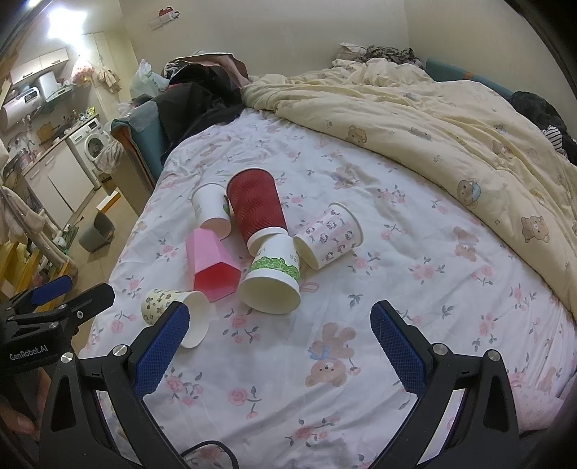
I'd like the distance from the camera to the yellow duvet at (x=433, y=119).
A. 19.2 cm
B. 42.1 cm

B. 42.1 cm

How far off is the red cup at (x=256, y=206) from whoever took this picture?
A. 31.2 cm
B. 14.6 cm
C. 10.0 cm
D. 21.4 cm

A. 31.2 cm

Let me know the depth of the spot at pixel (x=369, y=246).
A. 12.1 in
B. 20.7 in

A. 12.1 in

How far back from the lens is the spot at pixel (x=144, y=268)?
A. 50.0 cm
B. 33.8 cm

B. 33.8 cm

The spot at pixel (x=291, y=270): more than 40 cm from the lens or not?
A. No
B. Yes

A. No

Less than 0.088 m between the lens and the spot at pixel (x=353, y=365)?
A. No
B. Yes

A. No

